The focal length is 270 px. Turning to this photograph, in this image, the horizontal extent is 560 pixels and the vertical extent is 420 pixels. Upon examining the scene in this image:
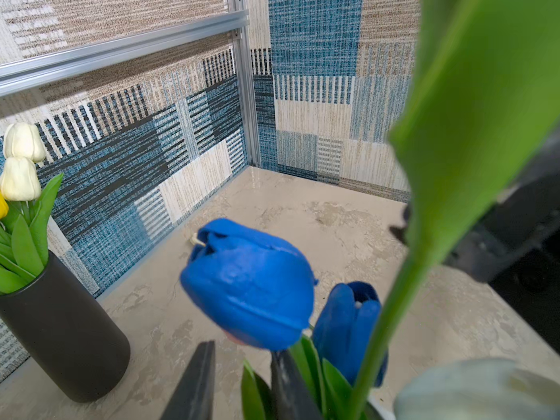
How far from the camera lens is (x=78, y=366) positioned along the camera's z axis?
12.34 inches

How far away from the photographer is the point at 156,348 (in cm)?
41.5

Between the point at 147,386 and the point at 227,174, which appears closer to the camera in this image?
the point at 147,386

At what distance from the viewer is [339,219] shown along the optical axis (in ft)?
2.105

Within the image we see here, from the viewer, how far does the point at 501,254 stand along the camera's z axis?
0.105 m

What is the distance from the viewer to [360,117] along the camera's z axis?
2.221ft

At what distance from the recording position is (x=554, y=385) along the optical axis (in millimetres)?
140

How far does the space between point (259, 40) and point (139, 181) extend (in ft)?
1.492

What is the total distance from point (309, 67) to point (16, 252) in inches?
25.82

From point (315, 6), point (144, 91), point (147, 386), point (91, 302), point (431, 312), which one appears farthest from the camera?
point (315, 6)

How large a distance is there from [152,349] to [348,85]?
64.9 centimetres

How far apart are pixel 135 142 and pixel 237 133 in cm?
34.1

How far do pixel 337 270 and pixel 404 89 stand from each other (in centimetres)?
38.4

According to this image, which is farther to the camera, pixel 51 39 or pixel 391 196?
pixel 391 196

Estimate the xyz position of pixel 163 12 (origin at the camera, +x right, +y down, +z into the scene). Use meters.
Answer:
(-0.232, -0.366, 0.491)

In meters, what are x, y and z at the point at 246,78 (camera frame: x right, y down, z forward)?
(-0.100, -0.350, 0.746)

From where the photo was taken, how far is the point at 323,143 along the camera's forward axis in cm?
76.0

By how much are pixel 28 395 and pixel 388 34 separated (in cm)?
86.0

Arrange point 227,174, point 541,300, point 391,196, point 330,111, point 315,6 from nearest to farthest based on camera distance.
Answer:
point 541,300 < point 315,6 < point 330,111 < point 391,196 < point 227,174

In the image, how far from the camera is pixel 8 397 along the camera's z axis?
1.167 ft

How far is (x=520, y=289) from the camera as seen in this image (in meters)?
0.106

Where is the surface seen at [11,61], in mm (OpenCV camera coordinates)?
(-369, -191, 311)

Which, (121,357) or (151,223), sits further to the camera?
(151,223)
